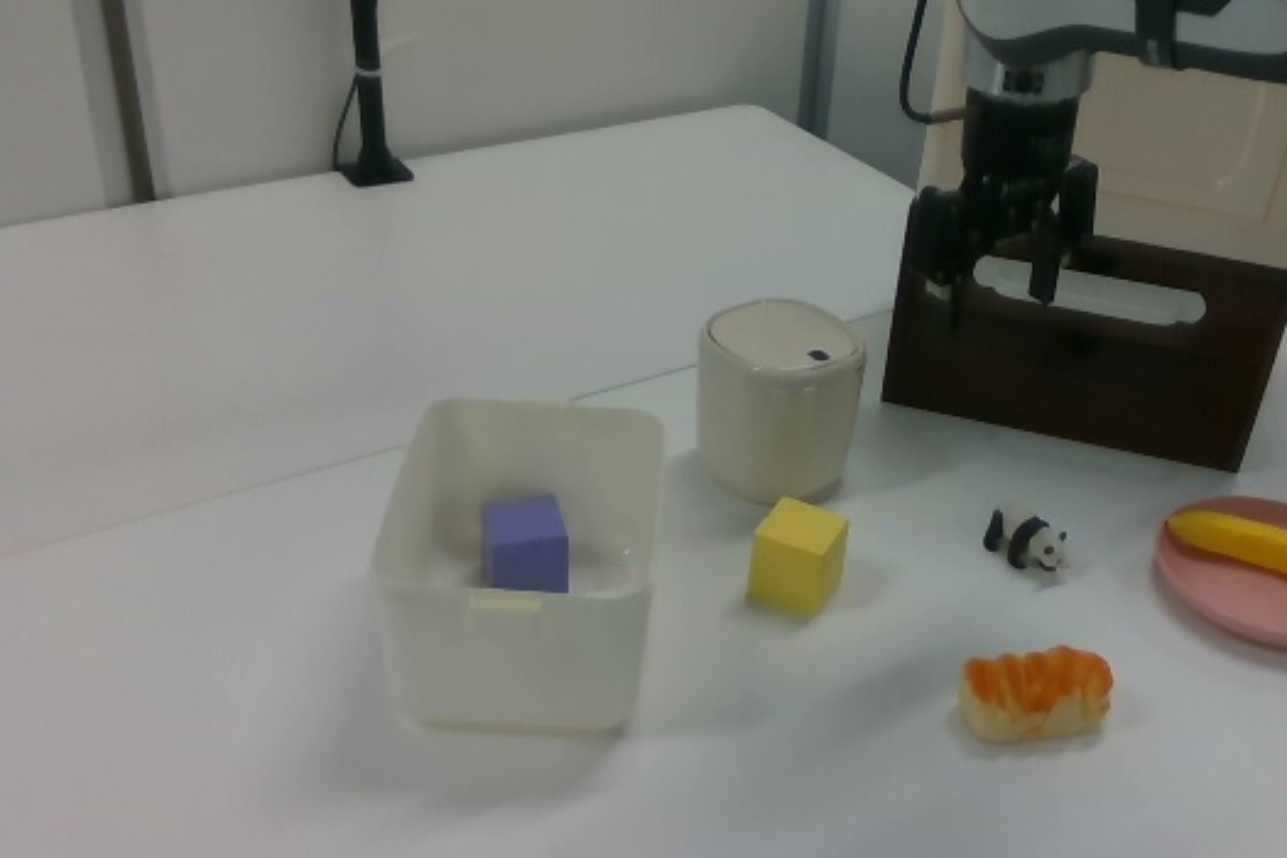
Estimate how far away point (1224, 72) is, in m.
0.738
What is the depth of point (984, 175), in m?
0.996
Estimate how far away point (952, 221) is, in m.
0.998
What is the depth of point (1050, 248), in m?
1.081
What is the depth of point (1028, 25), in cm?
80.5
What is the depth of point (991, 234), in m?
1.018
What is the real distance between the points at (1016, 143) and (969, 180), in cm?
4.5
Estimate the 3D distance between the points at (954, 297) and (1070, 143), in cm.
12.9
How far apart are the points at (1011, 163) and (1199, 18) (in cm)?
25.6
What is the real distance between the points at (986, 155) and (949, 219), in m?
0.048
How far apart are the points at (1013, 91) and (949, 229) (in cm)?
9.9
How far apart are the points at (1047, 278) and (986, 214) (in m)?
0.099
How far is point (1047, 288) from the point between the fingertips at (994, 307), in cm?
4.5
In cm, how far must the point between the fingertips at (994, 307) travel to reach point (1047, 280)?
4.7
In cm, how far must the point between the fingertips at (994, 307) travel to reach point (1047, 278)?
4.7
